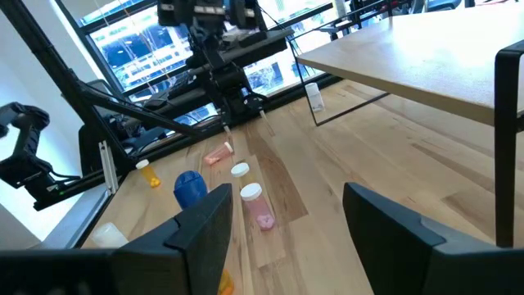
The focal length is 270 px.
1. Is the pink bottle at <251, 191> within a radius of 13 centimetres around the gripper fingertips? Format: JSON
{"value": false}
